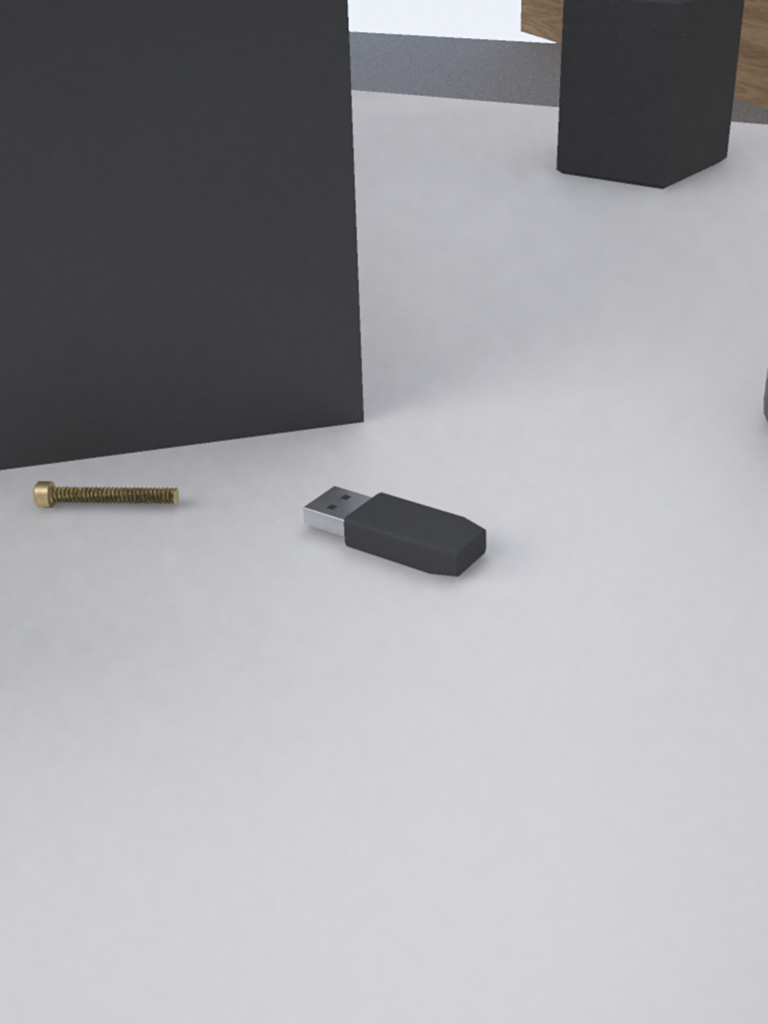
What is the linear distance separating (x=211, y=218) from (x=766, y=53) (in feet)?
11.974

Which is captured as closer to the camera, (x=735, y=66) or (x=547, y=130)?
(x=735, y=66)

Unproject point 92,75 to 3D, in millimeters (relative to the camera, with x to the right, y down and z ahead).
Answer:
(-63, -95, 263)

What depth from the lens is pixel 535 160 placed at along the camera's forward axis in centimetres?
56.2

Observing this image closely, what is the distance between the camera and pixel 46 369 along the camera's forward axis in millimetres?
291

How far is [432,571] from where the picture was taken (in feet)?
0.826

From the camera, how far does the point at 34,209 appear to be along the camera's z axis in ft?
0.895

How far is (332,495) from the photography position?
0.272 metres

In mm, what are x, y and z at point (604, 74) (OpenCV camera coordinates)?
(92, -183, 506)

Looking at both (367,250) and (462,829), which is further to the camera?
(367,250)

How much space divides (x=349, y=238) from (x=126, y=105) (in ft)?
0.198

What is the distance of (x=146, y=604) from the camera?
0.246m

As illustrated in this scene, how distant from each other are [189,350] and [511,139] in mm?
354

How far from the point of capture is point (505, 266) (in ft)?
1.406

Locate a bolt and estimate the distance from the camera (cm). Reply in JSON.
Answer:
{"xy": [100, 494], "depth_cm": 28.0}

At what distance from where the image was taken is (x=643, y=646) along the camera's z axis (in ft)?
0.752

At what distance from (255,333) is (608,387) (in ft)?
0.330

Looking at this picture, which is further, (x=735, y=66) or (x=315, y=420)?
(x=735, y=66)
